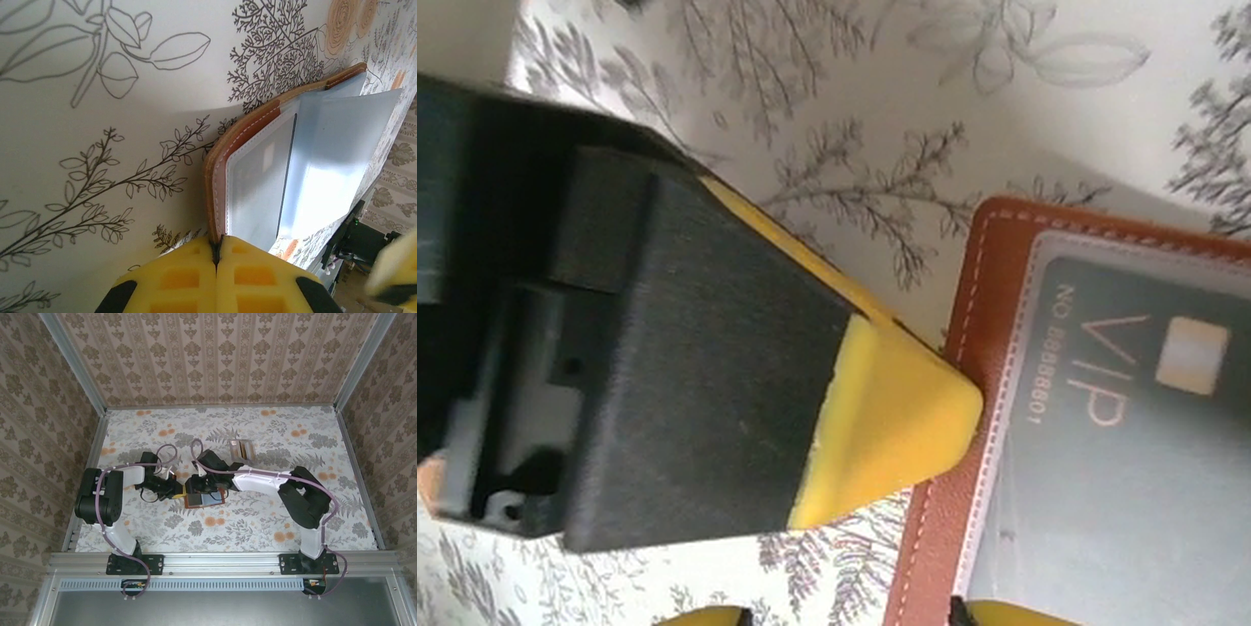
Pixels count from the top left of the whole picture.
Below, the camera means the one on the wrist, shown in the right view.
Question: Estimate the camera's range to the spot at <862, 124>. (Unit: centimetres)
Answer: I'd estimate 17.5 centimetres.

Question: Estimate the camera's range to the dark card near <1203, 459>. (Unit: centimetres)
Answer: I'd estimate 12.3 centimetres.

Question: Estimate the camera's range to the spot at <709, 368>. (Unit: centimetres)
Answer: I'd estimate 11.2 centimetres.

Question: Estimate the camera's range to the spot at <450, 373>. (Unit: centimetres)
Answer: I'd estimate 10.9 centimetres.

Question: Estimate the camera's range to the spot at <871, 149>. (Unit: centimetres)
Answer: I'd estimate 17.4 centimetres.

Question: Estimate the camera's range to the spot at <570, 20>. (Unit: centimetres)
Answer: I'd estimate 24.4 centimetres.

